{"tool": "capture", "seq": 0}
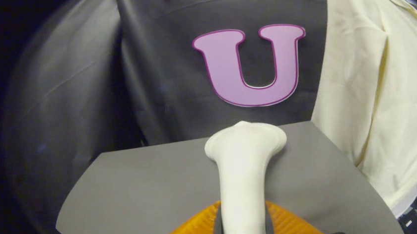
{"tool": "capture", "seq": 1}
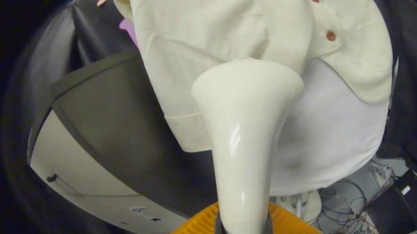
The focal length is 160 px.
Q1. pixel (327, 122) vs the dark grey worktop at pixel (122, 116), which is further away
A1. My answer is pixel (327, 122).

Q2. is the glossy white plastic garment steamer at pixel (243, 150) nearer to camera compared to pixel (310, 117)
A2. yes

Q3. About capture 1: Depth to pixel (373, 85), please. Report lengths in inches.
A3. Depth: 6.2 inches.

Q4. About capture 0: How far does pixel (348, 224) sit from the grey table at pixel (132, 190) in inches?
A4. approx 10.8 inches

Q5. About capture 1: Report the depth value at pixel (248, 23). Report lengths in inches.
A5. It's roughly 6.4 inches from the lens.

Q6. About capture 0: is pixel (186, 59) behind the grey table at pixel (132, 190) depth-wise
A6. yes

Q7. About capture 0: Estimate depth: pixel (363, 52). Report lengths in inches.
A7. That's 3.9 inches.

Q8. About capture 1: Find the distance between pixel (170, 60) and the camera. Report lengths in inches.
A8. It's roughly 8.0 inches from the lens.

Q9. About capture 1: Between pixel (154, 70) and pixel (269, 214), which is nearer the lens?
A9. It looks like pixel (269, 214) is nearer.

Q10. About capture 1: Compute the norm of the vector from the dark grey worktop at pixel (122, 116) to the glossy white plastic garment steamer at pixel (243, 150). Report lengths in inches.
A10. Approximately 6.0 inches.

